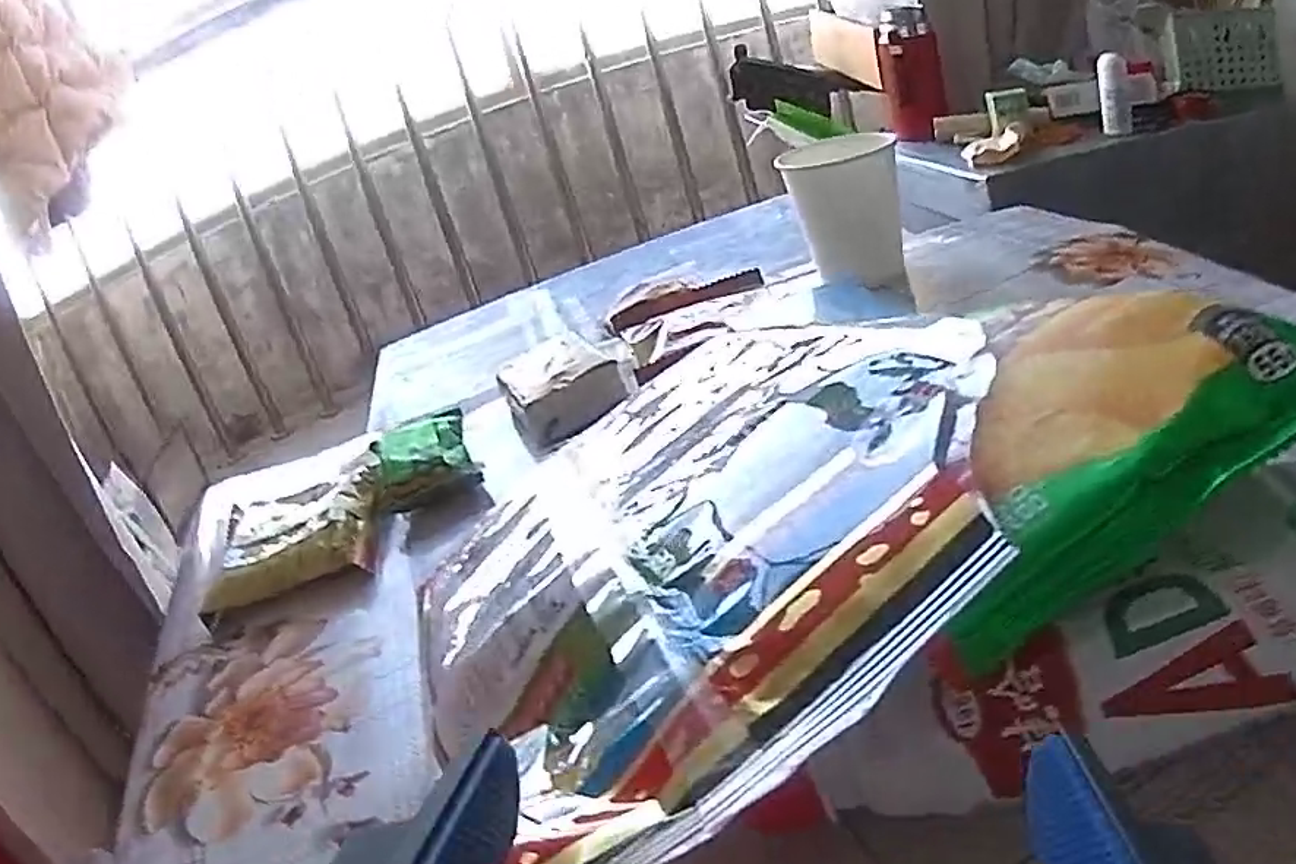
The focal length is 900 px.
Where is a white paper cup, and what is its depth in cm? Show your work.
Location: (847, 184)
Opposite edges: (798, 215), (899, 207)
Span in the image = sqrt((899 - 798)^2 + (215 - 207)^2) = 101 px
True span: about 6.0 cm
Distance = focal length * true span / span in the image = 900 * 6.0 / 101 = 53.5 cm
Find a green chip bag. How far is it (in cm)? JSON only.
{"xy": [1124, 408], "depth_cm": 17.0}
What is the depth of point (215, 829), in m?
0.27
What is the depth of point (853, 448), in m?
0.20
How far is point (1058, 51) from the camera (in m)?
1.20
